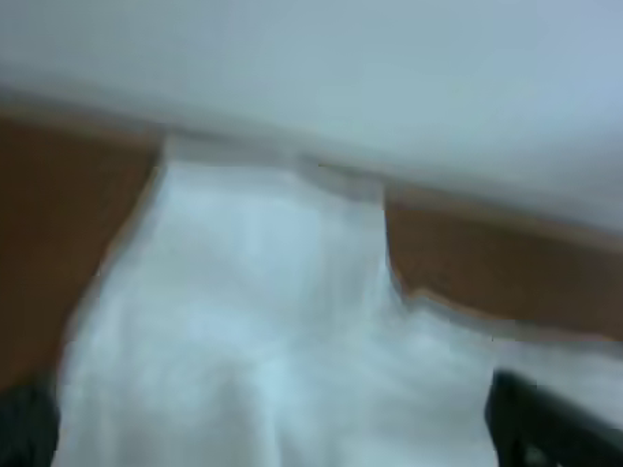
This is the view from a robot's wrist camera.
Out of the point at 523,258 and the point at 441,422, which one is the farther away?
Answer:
the point at 523,258
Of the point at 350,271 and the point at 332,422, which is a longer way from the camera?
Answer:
the point at 350,271
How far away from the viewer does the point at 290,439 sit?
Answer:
26.3 cm
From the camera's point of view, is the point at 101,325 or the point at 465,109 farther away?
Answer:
the point at 465,109
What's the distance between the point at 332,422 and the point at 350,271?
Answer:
11.4 cm
